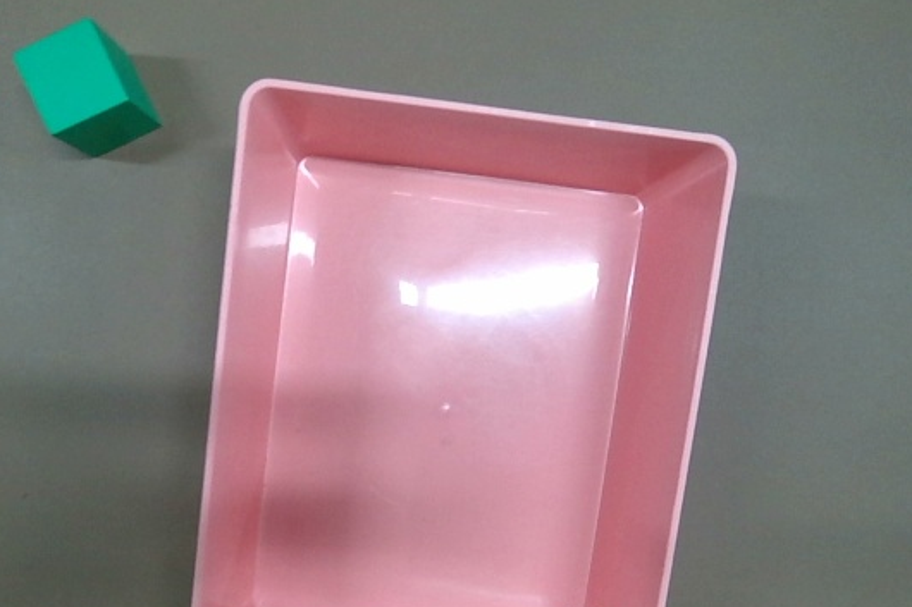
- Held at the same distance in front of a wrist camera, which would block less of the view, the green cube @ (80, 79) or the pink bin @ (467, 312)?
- The green cube.
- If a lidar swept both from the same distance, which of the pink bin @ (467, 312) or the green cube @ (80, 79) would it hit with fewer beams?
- The green cube.
